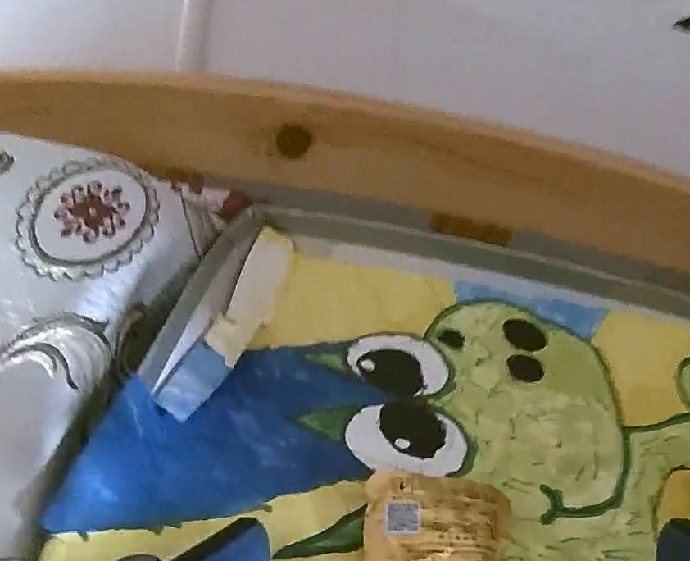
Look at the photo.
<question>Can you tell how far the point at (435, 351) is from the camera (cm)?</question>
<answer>30.6</answer>
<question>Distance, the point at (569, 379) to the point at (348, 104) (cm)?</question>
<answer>18.8</answer>
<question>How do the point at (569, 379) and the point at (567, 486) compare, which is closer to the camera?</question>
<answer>point at (567, 486)</answer>
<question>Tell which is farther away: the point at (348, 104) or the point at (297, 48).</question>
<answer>point at (297, 48)</answer>
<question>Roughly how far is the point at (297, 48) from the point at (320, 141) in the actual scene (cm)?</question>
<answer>8.7</answer>
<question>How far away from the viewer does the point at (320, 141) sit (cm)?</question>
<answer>32.9</answer>
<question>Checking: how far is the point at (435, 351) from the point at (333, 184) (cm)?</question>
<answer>10.9</answer>
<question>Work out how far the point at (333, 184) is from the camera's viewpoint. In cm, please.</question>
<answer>33.8</answer>
